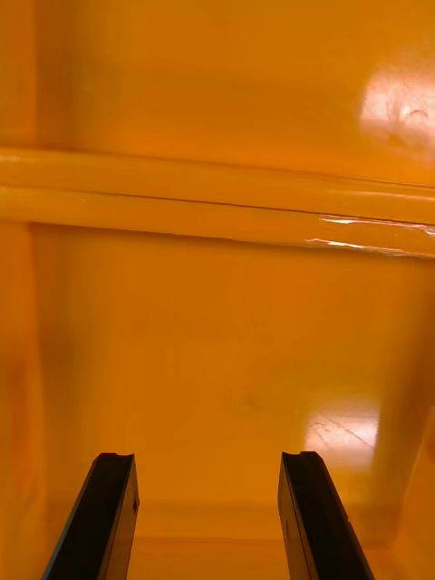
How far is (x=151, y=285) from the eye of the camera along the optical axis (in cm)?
23.7

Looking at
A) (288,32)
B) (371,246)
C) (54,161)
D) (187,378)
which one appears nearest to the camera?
(54,161)

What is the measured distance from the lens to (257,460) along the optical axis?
286mm

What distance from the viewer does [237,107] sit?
20.9 cm

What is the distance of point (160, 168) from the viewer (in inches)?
6.15

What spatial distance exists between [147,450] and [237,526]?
4.37 inches

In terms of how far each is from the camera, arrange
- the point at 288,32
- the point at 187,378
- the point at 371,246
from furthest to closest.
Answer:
the point at 187,378, the point at 288,32, the point at 371,246

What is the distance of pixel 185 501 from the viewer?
11.54 inches

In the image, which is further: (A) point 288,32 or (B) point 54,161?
(A) point 288,32

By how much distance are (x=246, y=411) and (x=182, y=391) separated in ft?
0.169

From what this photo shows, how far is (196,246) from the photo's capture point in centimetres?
23.1

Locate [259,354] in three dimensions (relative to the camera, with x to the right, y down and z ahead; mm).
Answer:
(36, 47, 258)

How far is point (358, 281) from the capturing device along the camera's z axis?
0.809 ft

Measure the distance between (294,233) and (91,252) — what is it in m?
0.130

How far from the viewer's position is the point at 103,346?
0.813 ft

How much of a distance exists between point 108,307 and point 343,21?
0.727 feet

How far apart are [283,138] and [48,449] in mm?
276

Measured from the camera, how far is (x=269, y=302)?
0.808ft

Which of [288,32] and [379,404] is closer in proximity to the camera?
[288,32]

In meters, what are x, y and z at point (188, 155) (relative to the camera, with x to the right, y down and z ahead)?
(-0.013, -0.081, 0.215)

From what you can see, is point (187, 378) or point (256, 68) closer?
point (256, 68)

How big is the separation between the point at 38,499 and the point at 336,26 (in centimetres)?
37.4

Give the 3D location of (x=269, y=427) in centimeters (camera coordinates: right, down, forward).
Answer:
(4.6, 10.7, 27.7)
